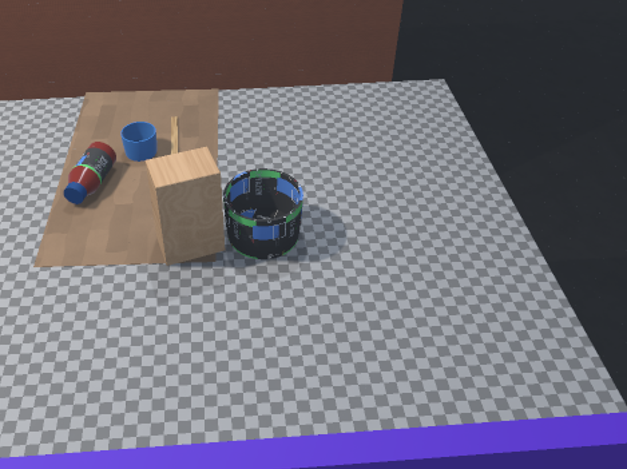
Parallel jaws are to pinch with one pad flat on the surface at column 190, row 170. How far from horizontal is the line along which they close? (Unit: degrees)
90°.
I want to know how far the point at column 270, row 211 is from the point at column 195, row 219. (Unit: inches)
5.5 inches.
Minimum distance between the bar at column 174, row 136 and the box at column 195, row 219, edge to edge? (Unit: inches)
6.5 inches.
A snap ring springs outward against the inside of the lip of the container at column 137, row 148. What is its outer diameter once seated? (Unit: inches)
2.0 inches.
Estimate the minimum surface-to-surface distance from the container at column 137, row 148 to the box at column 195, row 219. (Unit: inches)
6.6 inches.
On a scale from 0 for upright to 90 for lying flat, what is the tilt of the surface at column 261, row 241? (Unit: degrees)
3°.
